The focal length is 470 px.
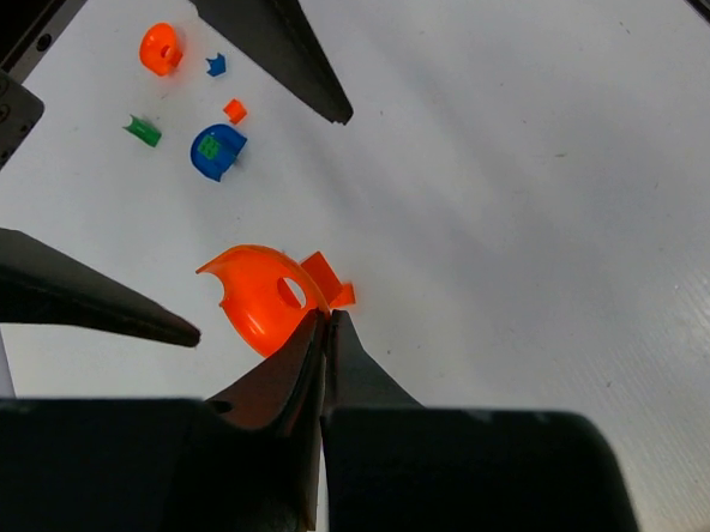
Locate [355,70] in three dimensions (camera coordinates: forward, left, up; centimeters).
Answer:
(37.7, 0.0, 15.8)

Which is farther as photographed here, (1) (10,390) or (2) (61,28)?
(1) (10,390)

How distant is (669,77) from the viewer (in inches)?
11.40

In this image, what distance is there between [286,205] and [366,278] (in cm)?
9.5

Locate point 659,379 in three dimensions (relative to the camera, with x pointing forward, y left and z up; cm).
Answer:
(27.6, -17.9, -6.7)

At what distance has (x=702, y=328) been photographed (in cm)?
27.1

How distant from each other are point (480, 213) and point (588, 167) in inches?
2.88

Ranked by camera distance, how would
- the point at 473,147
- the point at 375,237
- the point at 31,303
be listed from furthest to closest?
the point at 375,237 > the point at 473,147 > the point at 31,303

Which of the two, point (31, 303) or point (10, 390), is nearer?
point (31, 303)

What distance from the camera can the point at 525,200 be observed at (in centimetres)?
31.6

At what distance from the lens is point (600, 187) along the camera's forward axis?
0.980 feet

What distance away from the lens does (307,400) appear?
0.274 ft

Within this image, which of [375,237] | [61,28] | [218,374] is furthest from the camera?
[218,374]

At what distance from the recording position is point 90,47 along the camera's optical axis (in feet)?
1.675

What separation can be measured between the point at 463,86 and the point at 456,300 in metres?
0.155

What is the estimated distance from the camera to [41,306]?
10.9 centimetres

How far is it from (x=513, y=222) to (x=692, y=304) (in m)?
0.113

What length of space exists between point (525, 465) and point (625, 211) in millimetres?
308

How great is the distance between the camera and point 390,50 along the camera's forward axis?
0.366 m

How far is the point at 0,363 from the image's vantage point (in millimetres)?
518

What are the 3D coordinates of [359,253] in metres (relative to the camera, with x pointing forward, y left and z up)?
(0.359, -0.003, 0.010)

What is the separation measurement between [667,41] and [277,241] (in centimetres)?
30.1

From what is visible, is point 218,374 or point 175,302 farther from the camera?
point 175,302
